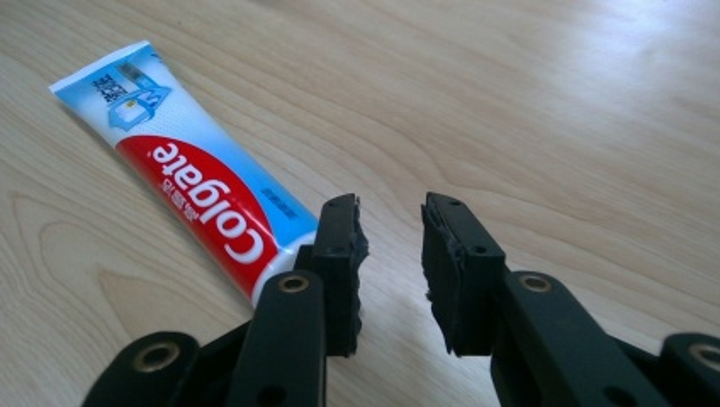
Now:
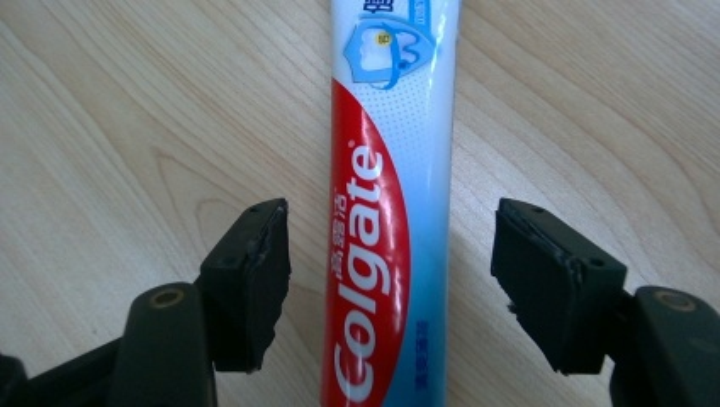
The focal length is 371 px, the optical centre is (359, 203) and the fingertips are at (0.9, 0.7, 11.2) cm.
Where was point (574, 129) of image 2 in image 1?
[338, 130]
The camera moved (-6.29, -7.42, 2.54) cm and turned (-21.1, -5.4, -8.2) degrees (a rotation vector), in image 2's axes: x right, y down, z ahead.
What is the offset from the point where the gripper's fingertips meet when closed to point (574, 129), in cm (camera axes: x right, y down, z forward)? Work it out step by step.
Same point in image 1: (338, 130)
Lens distortion: small
With the camera's turn undone = (338, 130) rotated by (21.1, 5.4, 8.2) degrees = (396, -31)
Shift in x = 396 - 574 = -178 px
Pixels from centre = 396 - 359 = 37 px
Depth = (focal length * move right - pixels from centre * move ahead) / shift = (371 * (-6.29) - 37 * 2.54) / (-178) = (-2333.59 - 93.98) / (-178) = -2427.57 / (-178) = 13.6 cm
Right of the camera = (x - centre x) * depth / focal length = (574 - 359) * 13.6 / 371 = 7.9 cm
Down from the camera = (y - centre y) * depth / focal length = (129 - 203) * 13.6 / 371 = -2.7 cm
From the fingertips = (right, down, depth) - fingertips = (7.9, -2.7, 13.6) - (0.9, 0.7, 11.2) = (7.0, -3.4, 2.4) cm
If I closed now, would that point be between the fingertips? no
